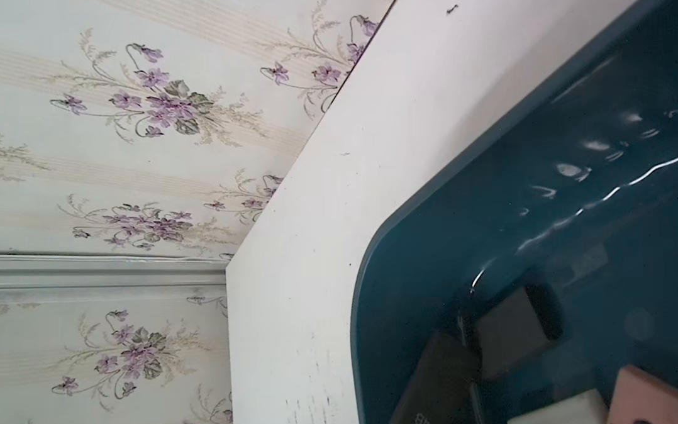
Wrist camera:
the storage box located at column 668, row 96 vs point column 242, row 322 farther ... point column 242, row 322
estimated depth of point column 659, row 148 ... 131 millimetres
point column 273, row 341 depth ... 480 millimetres
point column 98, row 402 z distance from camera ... 612 millimetres
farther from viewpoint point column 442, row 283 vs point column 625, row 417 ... point column 442, row 283
